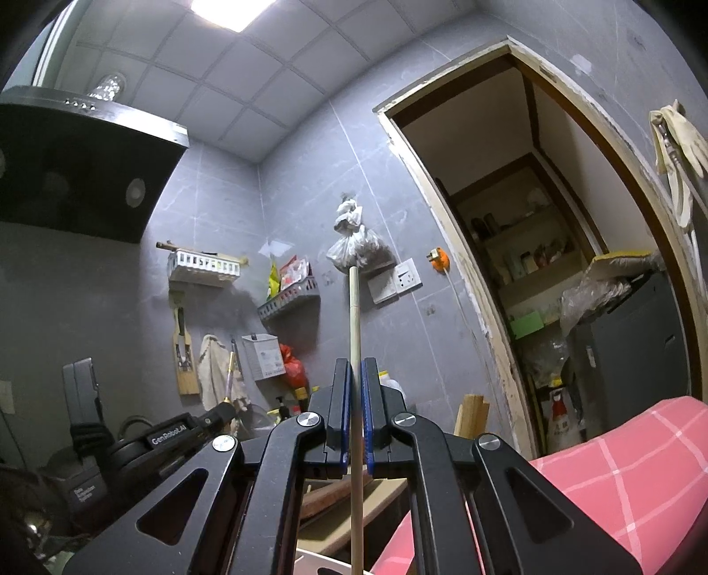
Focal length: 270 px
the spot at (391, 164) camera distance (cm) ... 90.8
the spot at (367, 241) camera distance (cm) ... 83.1
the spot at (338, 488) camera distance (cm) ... 38.9
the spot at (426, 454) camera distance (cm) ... 6.4
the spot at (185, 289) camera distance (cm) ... 83.8
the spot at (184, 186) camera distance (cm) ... 98.0
